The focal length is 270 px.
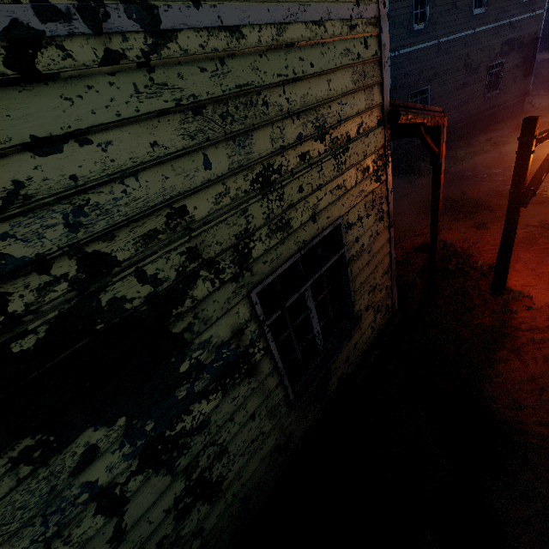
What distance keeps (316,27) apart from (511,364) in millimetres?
5509

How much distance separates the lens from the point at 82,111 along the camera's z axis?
48.0 inches

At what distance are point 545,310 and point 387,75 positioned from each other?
536 cm

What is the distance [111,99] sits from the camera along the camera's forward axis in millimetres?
1291

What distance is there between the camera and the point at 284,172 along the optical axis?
222 cm

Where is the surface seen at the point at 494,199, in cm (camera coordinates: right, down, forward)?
(747, -255, 932)

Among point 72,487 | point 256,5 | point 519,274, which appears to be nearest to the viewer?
point 72,487

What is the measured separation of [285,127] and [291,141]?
12 cm

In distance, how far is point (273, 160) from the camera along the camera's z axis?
6.93 ft

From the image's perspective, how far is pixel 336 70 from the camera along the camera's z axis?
2.45 metres

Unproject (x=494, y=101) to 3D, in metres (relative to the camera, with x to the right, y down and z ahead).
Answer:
(12.93, -10.15, 16.12)

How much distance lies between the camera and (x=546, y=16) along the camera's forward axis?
22.8 m

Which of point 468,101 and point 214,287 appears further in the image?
point 468,101

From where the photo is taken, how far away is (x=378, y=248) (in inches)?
150

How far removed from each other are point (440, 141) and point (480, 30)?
51.4 feet

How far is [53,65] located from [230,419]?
8.00 feet

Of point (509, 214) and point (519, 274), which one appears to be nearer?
point (509, 214)

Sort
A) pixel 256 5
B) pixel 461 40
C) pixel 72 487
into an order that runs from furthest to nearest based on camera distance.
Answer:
pixel 461 40
pixel 256 5
pixel 72 487

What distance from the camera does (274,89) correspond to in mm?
1992

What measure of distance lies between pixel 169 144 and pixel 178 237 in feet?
1.69

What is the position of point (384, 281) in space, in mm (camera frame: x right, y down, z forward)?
(1691, 112, 4211)

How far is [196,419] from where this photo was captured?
2025mm
